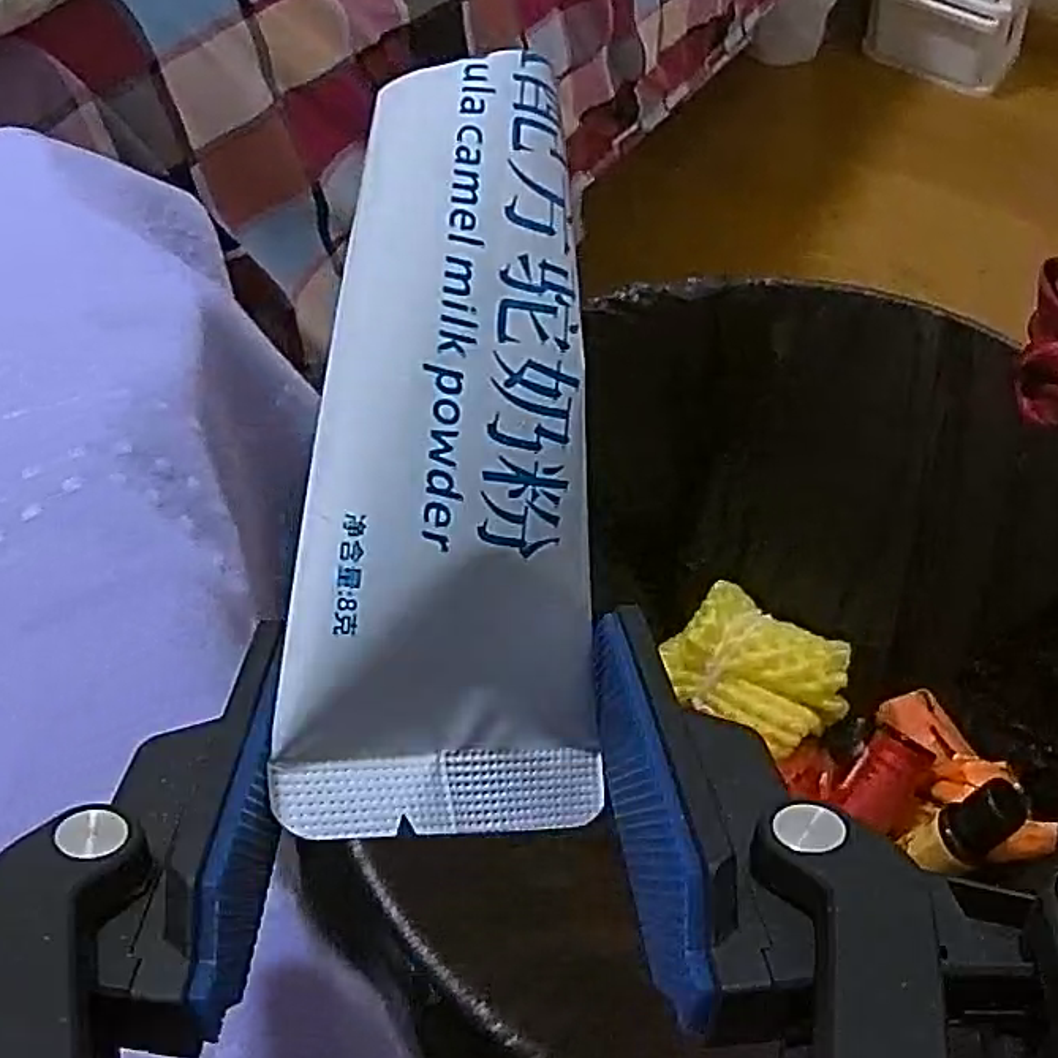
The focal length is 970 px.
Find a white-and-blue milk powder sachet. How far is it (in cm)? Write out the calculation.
Pixel: (437, 641)
Opposite edges: (313, 452), (582, 440)
Span in pixels = √((582 − 313)² + (452 − 440)²) = 269 px
True span ≈ 3.0 cm
Distance from the camera = focal length × true span ÷ span in pixels = 970 × 3.0 ÷ 269 = 10.8 cm
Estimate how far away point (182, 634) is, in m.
0.157
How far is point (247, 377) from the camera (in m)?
0.255
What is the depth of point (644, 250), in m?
1.229
